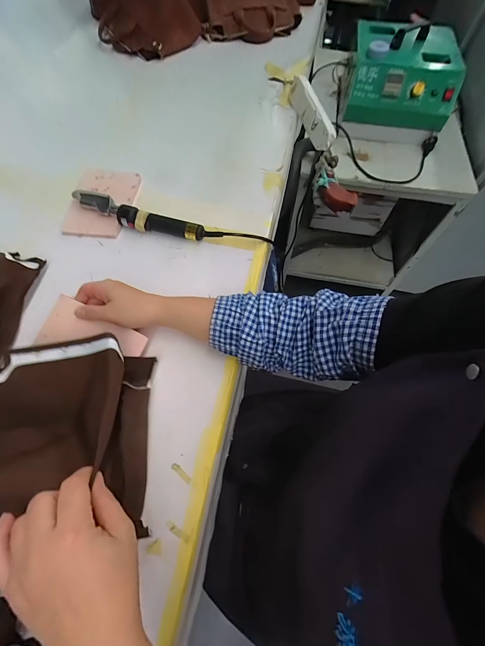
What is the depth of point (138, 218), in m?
0.51
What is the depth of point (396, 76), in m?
0.81
